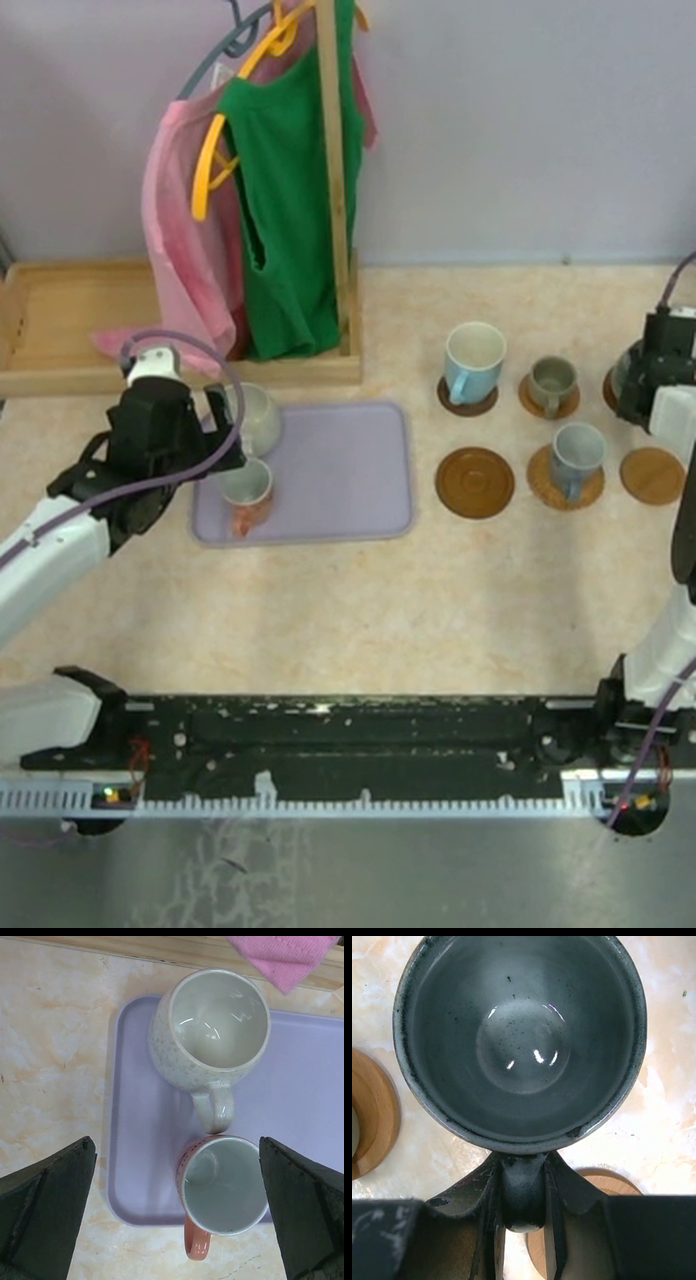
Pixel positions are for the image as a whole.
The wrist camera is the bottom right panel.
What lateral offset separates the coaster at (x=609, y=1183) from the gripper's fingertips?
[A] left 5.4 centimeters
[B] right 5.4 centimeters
B
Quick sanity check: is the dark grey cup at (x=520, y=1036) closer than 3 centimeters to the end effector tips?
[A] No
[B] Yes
A
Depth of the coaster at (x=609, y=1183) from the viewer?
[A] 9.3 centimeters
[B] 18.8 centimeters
B
